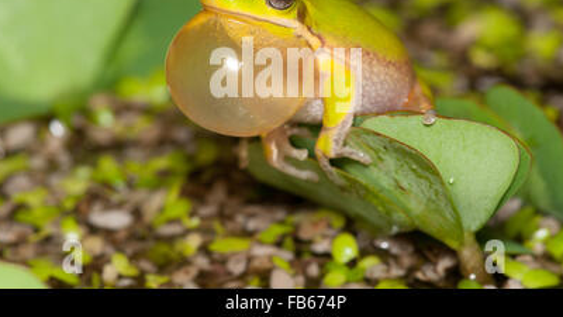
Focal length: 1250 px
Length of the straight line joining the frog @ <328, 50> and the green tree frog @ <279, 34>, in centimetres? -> Looks like 0.5 centimetres.
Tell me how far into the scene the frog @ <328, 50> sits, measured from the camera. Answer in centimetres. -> 11.3 centimetres.
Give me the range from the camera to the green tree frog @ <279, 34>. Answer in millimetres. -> I'd say 112 millimetres.
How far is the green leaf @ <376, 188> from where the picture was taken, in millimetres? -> Around 115 millimetres.
